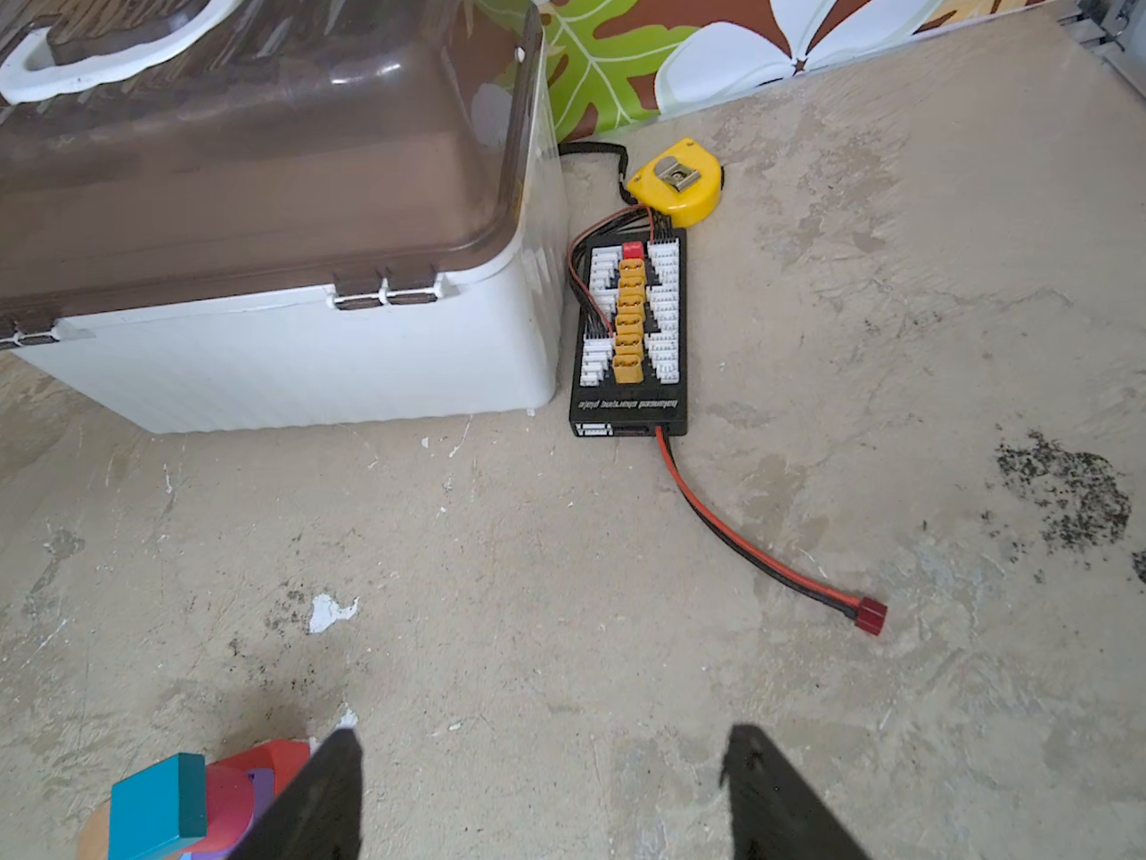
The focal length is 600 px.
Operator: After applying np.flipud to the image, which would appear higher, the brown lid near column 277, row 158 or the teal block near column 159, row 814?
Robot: the teal block
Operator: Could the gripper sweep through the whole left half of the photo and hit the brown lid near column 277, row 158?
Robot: yes
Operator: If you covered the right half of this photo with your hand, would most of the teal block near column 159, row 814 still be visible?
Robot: yes
